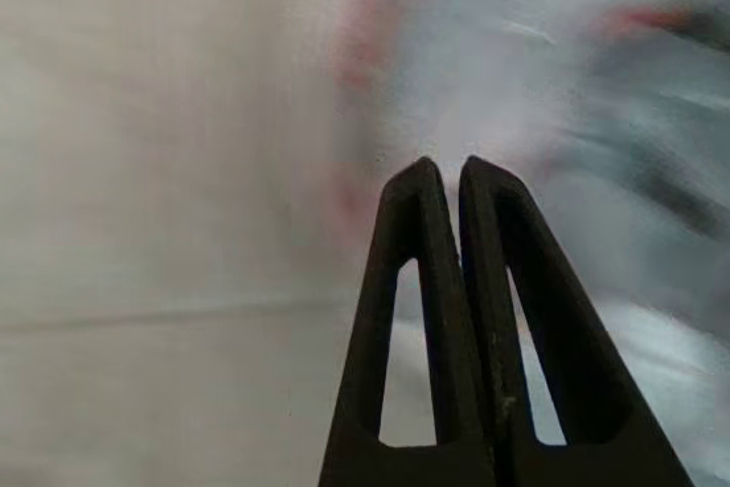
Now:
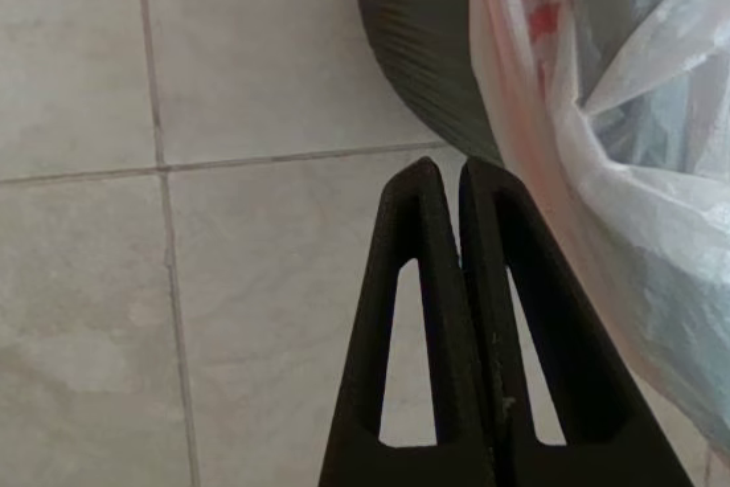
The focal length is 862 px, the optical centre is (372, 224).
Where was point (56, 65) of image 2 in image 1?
[80, 229]
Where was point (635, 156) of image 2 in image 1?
hidden
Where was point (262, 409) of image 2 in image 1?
out of view
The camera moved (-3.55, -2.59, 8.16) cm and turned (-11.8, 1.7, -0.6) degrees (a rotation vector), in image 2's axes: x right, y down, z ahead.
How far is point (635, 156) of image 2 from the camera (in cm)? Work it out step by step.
In image 1: hidden, so can't triangulate
Estimated depth: about 13.6 cm
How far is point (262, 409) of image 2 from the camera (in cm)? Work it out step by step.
In image 1: out of view, so can't triangulate
Estimated depth: about 44.5 cm
